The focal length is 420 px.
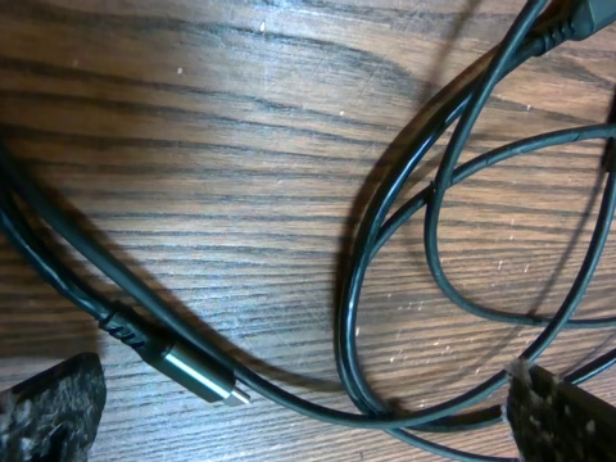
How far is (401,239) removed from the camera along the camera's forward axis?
0.394 feet

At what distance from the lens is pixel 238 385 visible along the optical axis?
4.74 inches

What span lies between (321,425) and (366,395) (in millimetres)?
19

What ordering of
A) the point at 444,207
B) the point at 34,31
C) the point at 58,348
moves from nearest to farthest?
the point at 34,31 < the point at 58,348 < the point at 444,207

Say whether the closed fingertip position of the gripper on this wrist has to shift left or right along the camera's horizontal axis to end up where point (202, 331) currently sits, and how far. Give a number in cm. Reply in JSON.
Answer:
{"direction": "left", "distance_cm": 2.8}

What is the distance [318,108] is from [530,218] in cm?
8.3

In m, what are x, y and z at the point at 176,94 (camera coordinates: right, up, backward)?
(-0.027, 0.028, -0.087)

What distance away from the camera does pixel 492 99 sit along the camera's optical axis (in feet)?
0.369

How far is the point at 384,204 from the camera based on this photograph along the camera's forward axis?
0.358ft

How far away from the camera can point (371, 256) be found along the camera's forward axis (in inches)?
4.46

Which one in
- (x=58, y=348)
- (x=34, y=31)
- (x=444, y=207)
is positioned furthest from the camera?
(x=444, y=207)

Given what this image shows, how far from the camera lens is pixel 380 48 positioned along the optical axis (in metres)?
0.097

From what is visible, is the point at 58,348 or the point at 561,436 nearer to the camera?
the point at 561,436

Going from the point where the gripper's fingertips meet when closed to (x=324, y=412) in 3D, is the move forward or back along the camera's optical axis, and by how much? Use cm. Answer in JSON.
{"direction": "forward", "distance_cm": 3.4}

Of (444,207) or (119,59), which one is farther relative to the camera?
(444,207)

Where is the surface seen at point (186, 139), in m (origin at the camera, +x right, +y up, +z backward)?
(-0.026, 0.020, -0.091)

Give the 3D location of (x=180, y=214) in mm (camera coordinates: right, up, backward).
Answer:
(-29, 4, -96)

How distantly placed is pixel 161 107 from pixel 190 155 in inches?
0.46

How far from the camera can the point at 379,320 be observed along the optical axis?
12.9 cm

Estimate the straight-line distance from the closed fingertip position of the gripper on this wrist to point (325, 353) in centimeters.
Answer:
3.2

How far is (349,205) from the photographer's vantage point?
110mm

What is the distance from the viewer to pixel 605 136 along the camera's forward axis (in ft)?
0.407

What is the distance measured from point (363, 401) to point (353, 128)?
0.087 meters

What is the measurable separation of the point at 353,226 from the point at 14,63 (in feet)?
0.266

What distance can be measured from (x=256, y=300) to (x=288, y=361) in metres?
0.024

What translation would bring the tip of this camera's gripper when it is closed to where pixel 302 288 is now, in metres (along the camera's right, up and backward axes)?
(-0.001, 0.018, -0.020)

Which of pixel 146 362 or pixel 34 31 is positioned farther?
pixel 146 362
